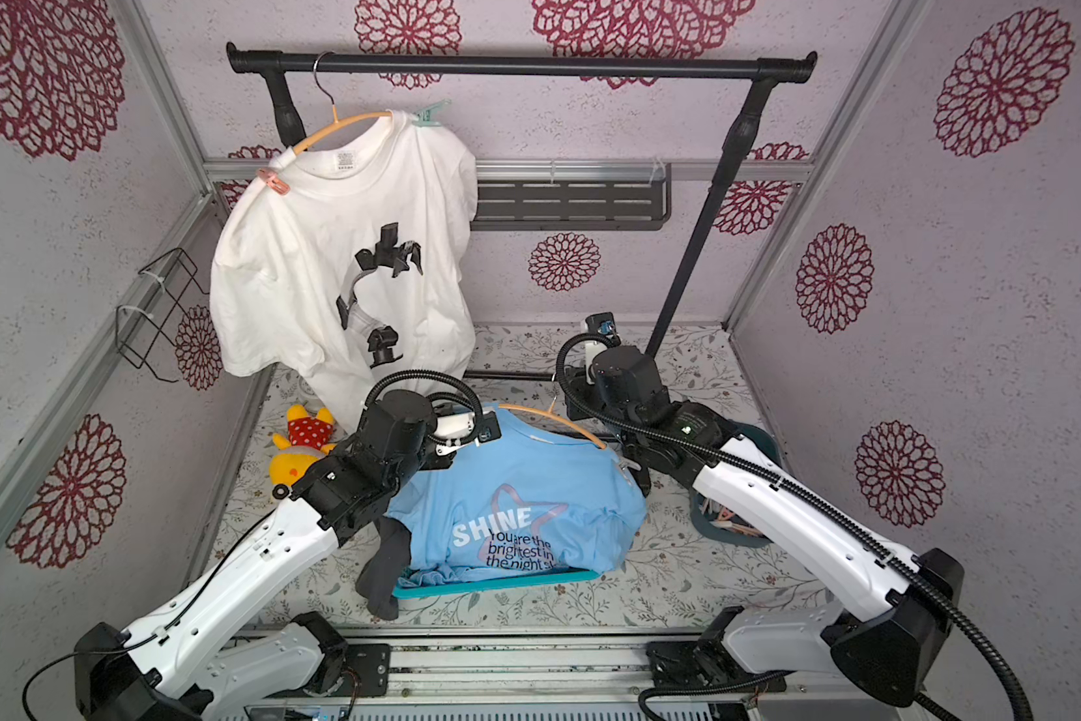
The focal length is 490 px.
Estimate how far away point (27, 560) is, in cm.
60.1
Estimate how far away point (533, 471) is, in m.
0.783
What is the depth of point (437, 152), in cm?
74.0
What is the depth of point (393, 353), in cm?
94.1
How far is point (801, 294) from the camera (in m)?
1.031
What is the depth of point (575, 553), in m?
0.755
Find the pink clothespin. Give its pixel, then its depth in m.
(275, 183), 0.581 m
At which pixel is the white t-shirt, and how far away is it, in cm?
(340, 272), 73.7 cm
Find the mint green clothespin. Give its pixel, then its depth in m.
(424, 118), 0.683 m
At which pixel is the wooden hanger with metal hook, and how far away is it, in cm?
(339, 122), 61.2 cm
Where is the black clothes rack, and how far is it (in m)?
(273, 65), 0.557 m
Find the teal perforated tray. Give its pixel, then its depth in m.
(454, 587), 0.767 m
